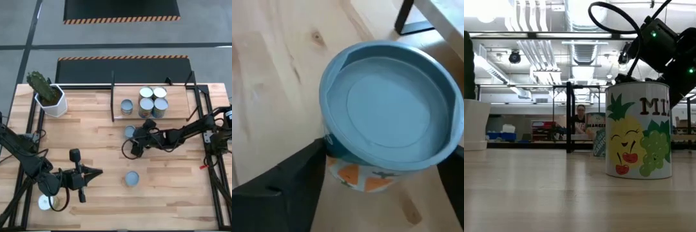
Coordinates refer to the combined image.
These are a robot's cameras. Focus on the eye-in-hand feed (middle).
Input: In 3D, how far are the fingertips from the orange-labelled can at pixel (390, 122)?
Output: roughly 0.026 m
